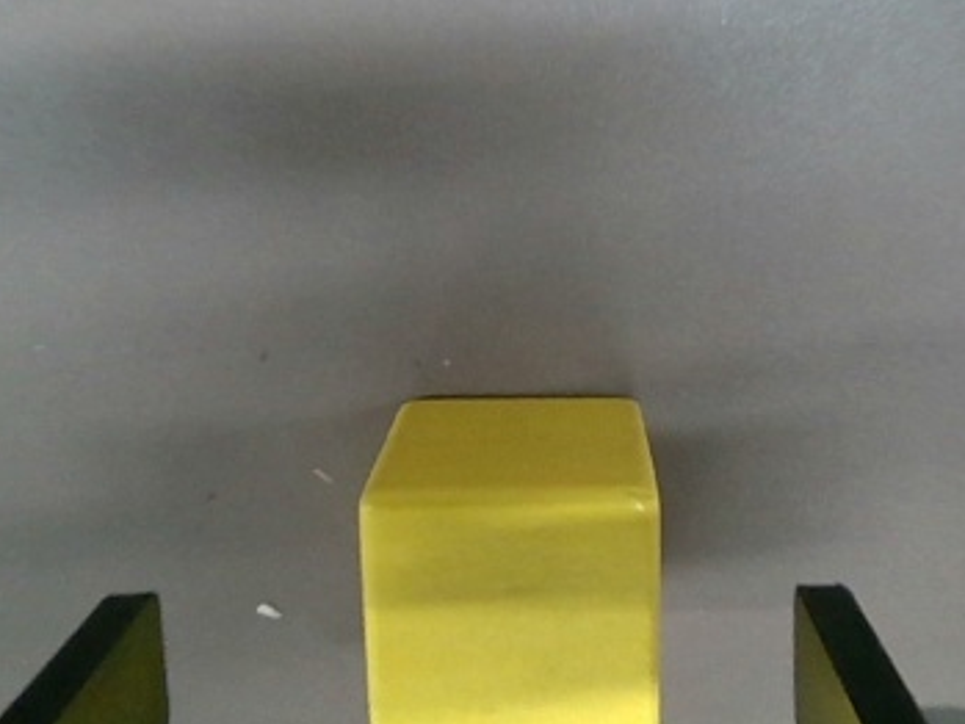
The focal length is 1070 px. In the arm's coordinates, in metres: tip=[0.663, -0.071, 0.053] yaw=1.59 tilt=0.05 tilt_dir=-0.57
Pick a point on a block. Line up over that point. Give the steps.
Block: pixel (504, 578)
Going straight down, the gripper lands at: (488, 563)
Gap right in the picture ≈ 0.003 m
Gap up in the picture ≈ -0.003 m
Picture right, in the arm's axes = (cos(yaw), sin(yaw)) = (cos(1.59), sin(1.59)) = (-0.019, 1.000)
Picture up, in the arm's axes = (-sin(yaw), cos(yaw)) = (-1.000, -0.019)
Move = gap right * picture right + gap up * picture up = 0.003 * (-0.019, 1.000) + (-0.003) * (-1.000, -0.019) = (0.003, 0.003) m
Goal = tip + move = (0.663, -0.071) + (0.003, 0.003) = (0.666, -0.068) m
Distance to move = sqrt(0.003^2 + 0.003^2) = 0.004 m
Lined up to begin with (within 0.02 m)? 0.004 < 0.02, so yes
